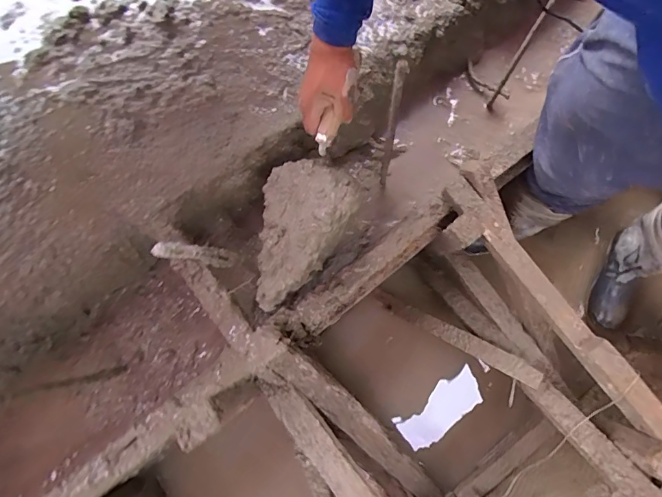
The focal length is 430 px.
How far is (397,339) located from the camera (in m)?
1.41

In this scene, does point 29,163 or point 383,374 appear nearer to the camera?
point 29,163

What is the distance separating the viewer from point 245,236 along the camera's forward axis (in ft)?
2.79

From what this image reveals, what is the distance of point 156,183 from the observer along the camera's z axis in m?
0.73

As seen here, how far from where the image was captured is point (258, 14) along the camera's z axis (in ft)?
2.47

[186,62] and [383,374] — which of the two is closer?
[186,62]

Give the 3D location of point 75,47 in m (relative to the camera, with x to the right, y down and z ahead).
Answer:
(-0.411, -0.330, 0.753)

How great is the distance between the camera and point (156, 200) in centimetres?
72.5

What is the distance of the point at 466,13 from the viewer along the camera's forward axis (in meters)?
0.77

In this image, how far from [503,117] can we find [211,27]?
0.58 metres

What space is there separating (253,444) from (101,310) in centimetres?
69.3

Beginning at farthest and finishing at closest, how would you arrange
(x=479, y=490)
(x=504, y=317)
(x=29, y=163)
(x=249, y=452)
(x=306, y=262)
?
(x=249, y=452) > (x=479, y=490) > (x=504, y=317) > (x=29, y=163) > (x=306, y=262)

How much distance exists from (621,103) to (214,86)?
1.994 ft

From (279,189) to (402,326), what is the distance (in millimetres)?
880

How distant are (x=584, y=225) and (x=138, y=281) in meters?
1.11

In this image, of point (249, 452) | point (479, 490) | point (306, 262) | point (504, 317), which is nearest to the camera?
point (306, 262)

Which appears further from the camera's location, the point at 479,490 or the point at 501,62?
the point at 479,490

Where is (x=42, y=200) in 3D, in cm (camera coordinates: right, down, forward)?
(-43.8, -7.4, 72.2)

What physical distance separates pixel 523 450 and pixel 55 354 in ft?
3.35

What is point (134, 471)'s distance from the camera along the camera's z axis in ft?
2.43

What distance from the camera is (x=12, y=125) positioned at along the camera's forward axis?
0.73m

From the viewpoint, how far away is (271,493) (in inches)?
49.53

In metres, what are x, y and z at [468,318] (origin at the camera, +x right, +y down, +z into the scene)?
(0.323, 0.163, 0.975)
